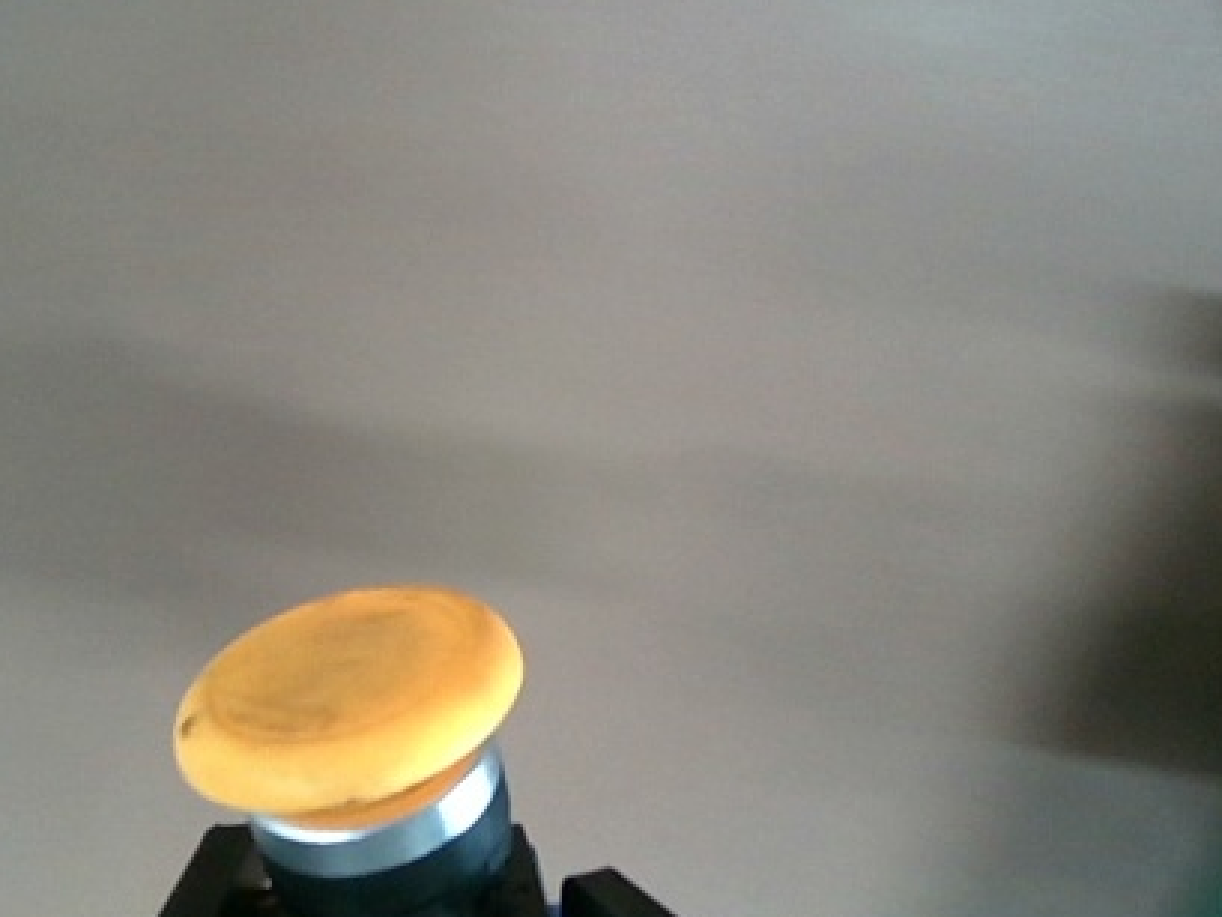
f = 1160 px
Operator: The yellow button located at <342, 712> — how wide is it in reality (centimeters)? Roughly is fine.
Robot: I'd put it at 3 centimeters.
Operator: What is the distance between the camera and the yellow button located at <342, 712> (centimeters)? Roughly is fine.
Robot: Roughly 11 centimeters from the viewpoint.
